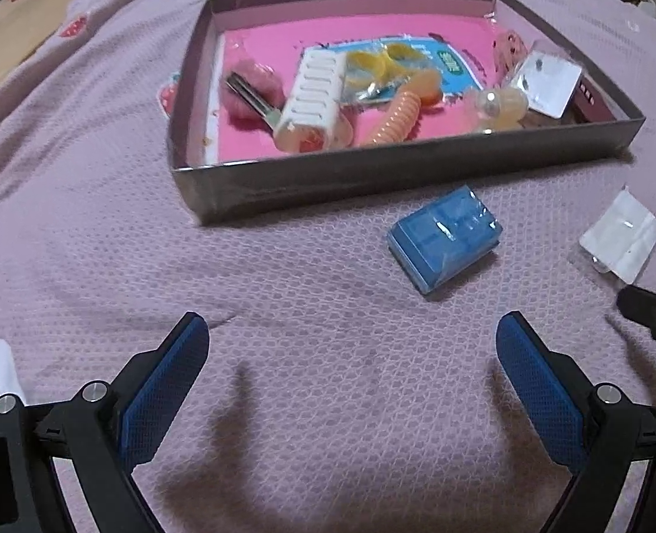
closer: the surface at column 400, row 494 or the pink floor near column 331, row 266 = surface at column 400, row 494
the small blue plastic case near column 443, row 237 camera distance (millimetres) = 146
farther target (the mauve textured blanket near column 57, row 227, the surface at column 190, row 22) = surface at column 190, row 22
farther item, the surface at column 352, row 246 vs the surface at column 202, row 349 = surface at column 352, row 246
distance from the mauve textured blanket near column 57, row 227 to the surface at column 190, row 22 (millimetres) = 240
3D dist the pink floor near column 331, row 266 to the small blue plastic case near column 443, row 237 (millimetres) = 51
